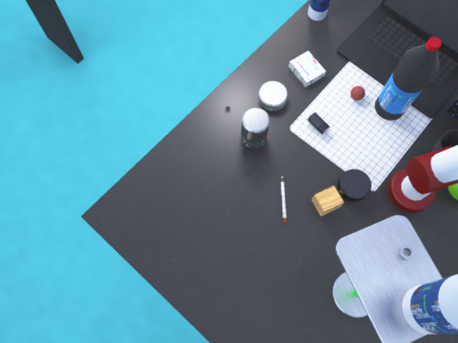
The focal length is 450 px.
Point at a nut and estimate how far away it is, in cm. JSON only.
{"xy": [409, 251], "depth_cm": 88.6}
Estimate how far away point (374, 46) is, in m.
1.403
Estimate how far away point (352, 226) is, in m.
1.214
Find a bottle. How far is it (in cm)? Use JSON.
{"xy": [408, 80], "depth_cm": 113.8}
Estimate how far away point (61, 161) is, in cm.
214.7
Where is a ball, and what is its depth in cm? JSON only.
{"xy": [357, 93], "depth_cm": 131.3}
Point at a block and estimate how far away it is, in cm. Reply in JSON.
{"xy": [327, 201], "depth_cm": 118.8}
